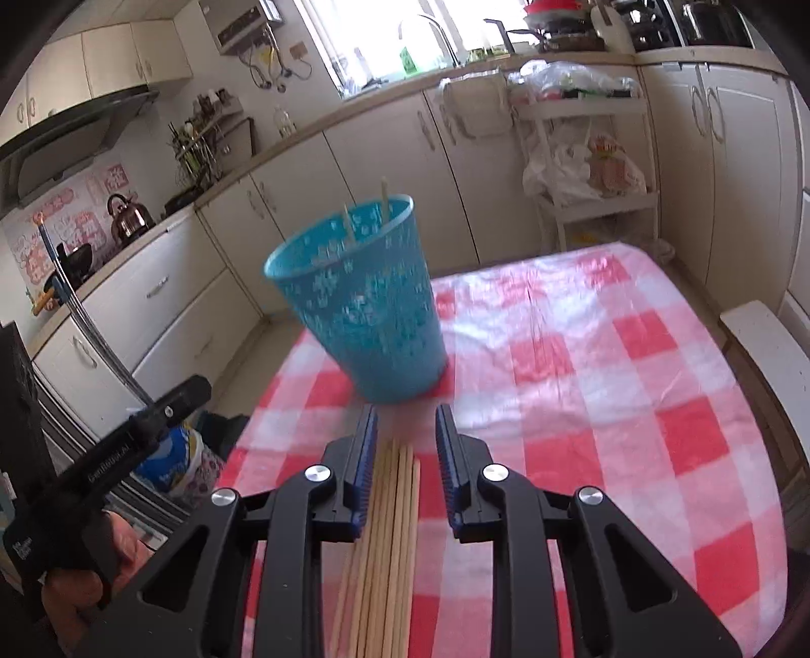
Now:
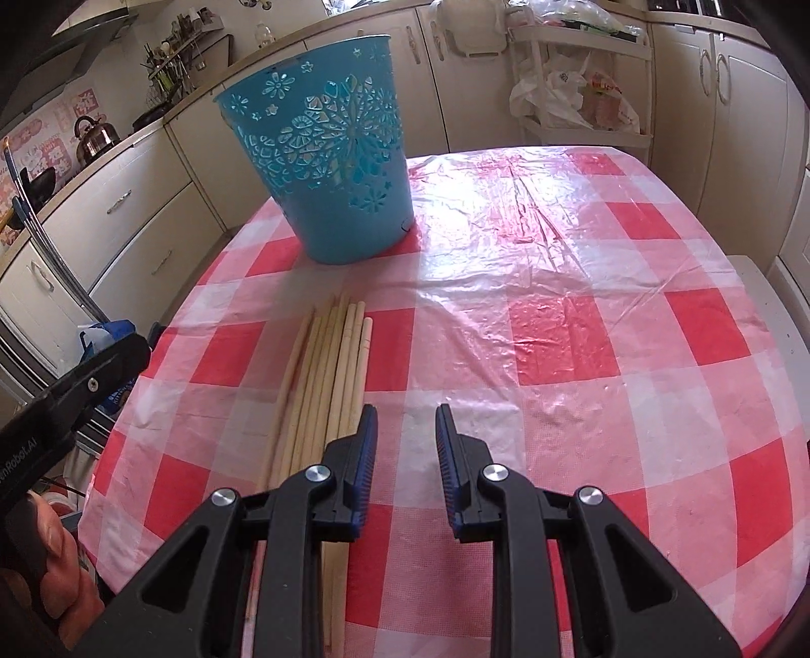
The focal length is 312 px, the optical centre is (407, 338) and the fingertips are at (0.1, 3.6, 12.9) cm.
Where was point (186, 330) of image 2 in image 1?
[256, 452]
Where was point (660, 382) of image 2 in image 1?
[639, 498]
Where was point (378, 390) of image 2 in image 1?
[426, 518]
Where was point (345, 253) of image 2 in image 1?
[389, 395]
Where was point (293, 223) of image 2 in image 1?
[339, 362]
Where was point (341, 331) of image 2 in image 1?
[397, 474]
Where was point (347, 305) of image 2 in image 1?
[399, 448]
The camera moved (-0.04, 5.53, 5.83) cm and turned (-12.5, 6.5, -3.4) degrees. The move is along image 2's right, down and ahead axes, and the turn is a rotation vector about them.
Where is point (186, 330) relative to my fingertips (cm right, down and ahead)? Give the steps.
Same point in image 1: (256, 452)
Lens distortion: too large to triangulate
Estimated depth ~ 23.1 cm
Right of the camera ~ -20.1 cm
Down from the camera ~ -0.7 cm
Offset = (right, down, depth) - fingertips = (-20.1, -0.7, 23.1) - (0.1, 3.6, 12.9) = (-20.2, -4.3, 10.2) cm
Between the fingers? no
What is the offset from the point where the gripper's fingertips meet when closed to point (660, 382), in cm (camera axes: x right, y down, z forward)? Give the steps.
Same point in image 1: (639, 498)
Lens distortion: too large to triangulate
Estimated depth ~ 11.7 cm
Right of the camera ~ 12.8 cm
Down from the camera ~ 2.2 cm
Offset = (right, down, depth) - fingertips = (12.8, 2.2, 11.7) - (0.1, 3.6, 12.9) = (12.7, -1.4, -1.2) cm
Between the fingers? no
